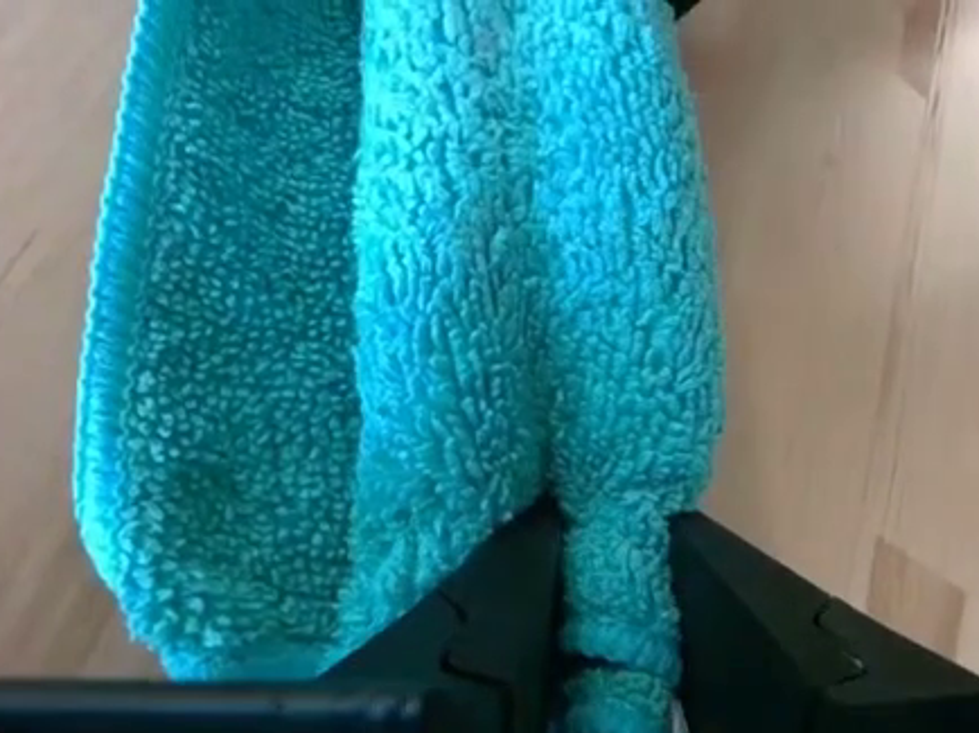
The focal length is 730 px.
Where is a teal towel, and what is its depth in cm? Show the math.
Location: (402, 341)
Edges: (83, 352), (721, 413)
Apparent size = √((721 - 83)² + (413 - 352)²) = 641 px
Real size ≈ 8.5 cm
Distance from the camera = focal length · real size / apparent size = 730 · 8.5 / 641 = 9.7 cm
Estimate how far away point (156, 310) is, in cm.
9.9
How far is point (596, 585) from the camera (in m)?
0.093
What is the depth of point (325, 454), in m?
0.106
